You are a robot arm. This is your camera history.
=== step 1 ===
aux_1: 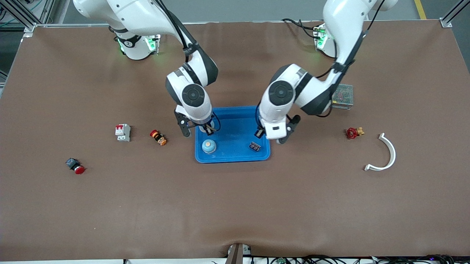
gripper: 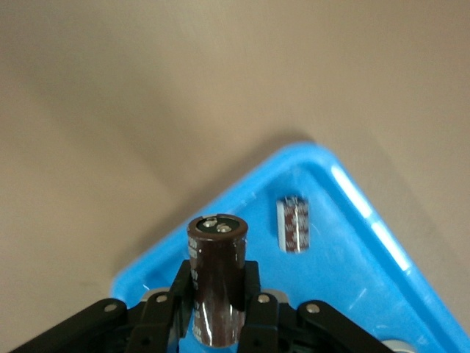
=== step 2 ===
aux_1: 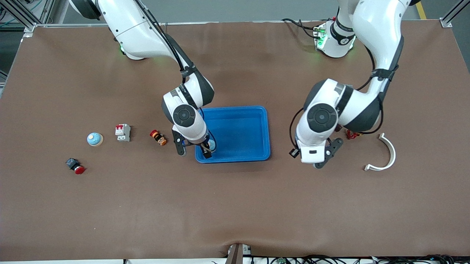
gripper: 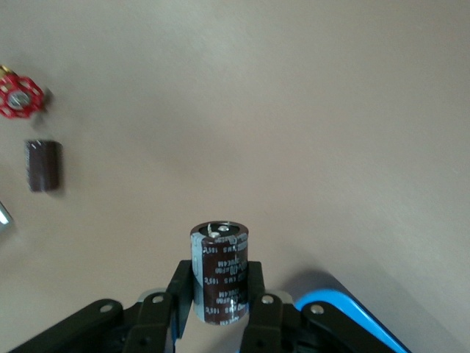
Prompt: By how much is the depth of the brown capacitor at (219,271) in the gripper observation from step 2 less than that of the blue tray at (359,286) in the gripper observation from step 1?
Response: 0.151 m.

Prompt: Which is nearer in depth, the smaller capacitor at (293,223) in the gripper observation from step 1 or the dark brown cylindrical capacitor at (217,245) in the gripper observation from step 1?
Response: The dark brown cylindrical capacitor.

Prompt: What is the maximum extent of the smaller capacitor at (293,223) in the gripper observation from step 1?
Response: 0.052 m.

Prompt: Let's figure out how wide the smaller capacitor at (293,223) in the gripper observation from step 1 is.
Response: 0.028 m.

